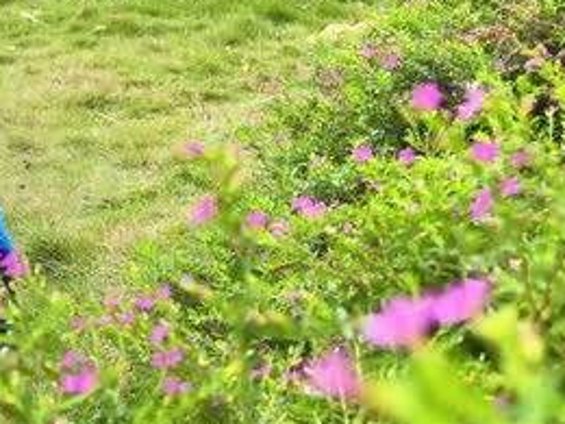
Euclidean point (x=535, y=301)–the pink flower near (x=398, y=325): 6 cm
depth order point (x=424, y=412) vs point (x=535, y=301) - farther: point (x=535, y=301)
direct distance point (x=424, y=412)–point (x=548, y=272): 9 cm
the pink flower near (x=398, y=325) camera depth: 29 cm
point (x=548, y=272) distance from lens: 34 cm
